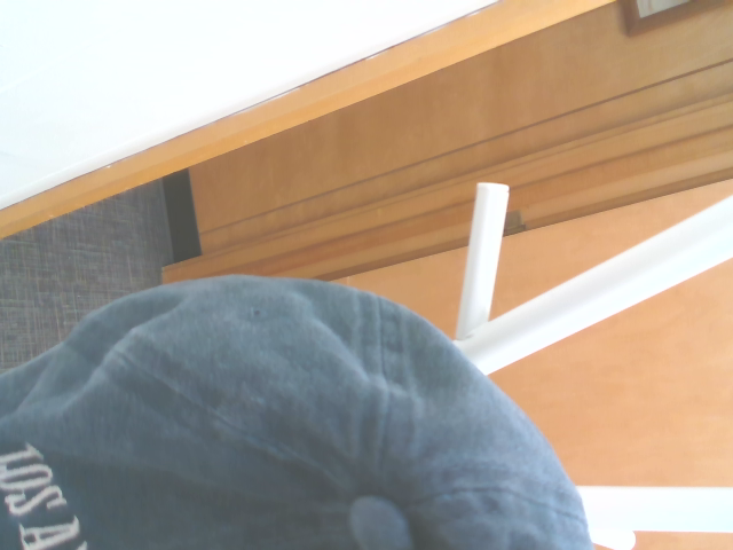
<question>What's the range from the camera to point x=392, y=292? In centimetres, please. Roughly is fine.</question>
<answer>Somewhere near 153 centimetres.</answer>
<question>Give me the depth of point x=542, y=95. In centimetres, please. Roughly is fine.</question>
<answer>Estimated at 152 centimetres.</answer>
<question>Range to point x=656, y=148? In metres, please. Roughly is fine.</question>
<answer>Roughly 1.43 metres from the viewpoint.</answer>
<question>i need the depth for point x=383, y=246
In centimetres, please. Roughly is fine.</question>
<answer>Roughly 160 centimetres.</answer>
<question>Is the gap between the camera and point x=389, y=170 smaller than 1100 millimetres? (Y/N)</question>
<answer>N.</answer>
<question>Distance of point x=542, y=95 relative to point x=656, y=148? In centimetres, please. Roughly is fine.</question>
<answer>approx 27 centimetres</answer>
